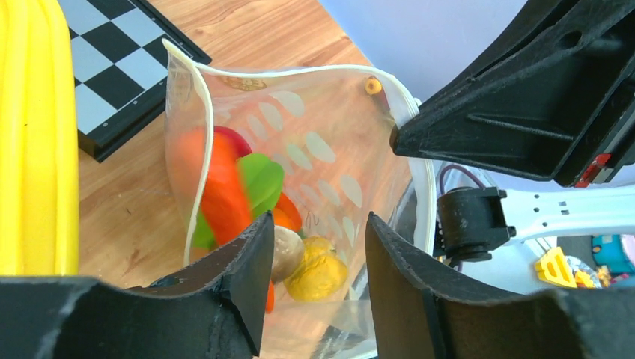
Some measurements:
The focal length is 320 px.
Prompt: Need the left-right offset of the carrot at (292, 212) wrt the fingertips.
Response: Left by 3.0 cm.

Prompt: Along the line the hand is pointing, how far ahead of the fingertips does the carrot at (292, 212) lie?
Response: About 10.2 cm.

